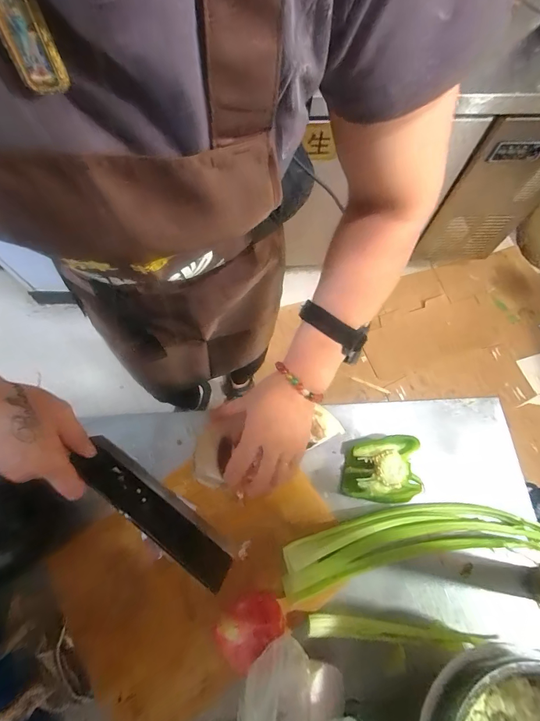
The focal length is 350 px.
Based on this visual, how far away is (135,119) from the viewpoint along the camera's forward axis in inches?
7.22

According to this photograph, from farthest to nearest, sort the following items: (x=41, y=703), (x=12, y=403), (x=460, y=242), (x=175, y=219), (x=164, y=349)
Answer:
(x=460, y=242)
(x=164, y=349)
(x=41, y=703)
(x=12, y=403)
(x=175, y=219)

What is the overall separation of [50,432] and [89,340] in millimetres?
1404

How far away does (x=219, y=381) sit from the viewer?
4.464ft

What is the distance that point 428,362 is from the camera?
140.4 cm

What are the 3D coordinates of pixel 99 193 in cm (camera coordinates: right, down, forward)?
(-10.3, -10.1, 20.9)

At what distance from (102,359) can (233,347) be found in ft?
3.42

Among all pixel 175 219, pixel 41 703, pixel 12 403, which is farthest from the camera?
pixel 41 703

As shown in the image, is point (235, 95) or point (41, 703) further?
point (41, 703)

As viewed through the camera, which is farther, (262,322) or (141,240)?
(262,322)

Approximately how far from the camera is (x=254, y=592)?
0.40 m

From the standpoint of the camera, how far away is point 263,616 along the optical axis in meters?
0.37

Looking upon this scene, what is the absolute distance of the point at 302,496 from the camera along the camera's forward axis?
1.527 feet

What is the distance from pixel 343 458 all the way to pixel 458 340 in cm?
117.0

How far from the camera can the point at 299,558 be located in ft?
1.34

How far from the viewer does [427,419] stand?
53.0 cm

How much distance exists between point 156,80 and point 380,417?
47.3 cm

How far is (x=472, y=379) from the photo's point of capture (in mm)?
1365

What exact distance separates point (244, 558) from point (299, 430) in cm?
18.7

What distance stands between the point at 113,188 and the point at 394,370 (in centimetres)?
134.5

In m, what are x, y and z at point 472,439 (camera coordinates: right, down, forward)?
(0.298, 0.117, 0.512)

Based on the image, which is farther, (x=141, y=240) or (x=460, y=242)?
(x=460, y=242)

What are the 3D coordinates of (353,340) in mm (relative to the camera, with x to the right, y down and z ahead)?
(86, -20, 359)
